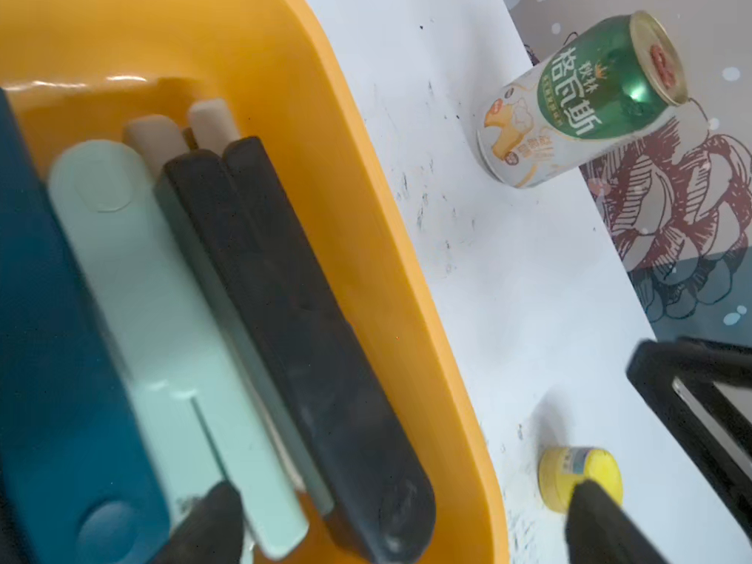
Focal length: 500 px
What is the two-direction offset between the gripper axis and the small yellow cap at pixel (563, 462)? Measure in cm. Move the gripper 9.1 cm to the right and 15.3 cm down.
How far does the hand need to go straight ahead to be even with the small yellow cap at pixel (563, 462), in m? About 0.131 m, forward only.
